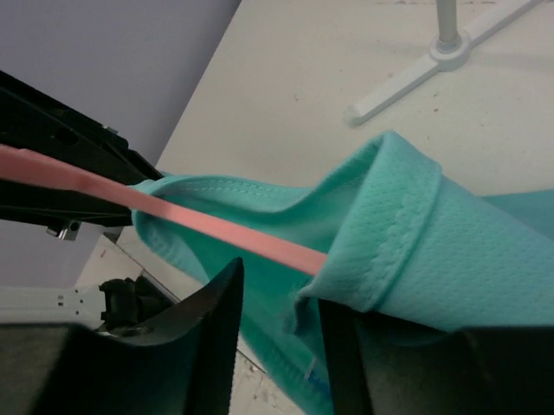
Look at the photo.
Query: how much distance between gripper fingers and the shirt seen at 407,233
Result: Approximately 7.2cm.
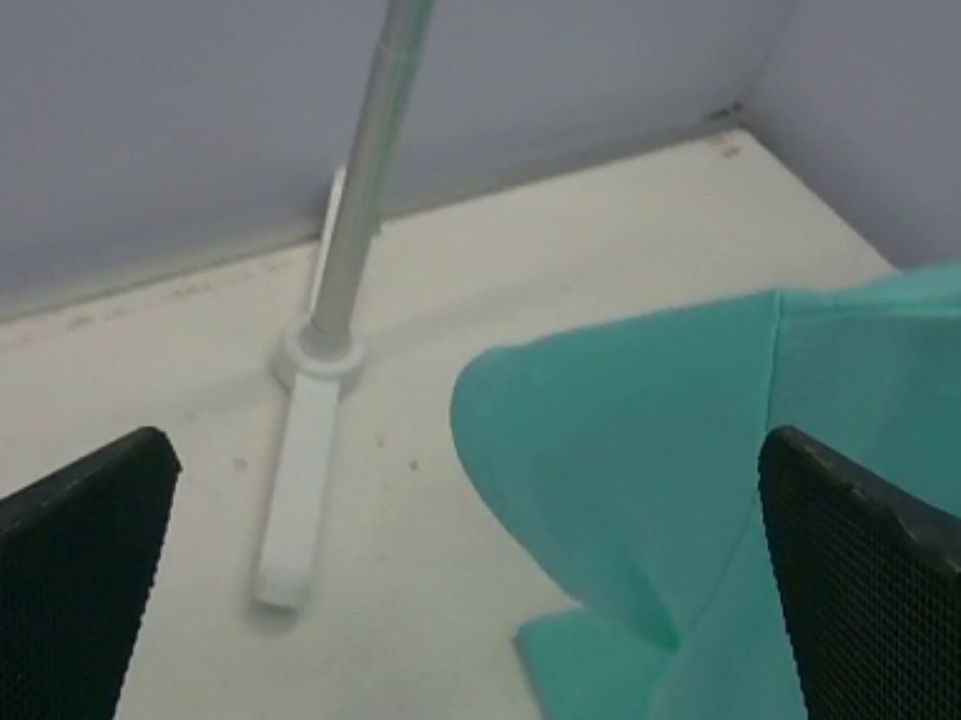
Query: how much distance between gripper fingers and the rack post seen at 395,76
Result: Approximately 38.3cm.
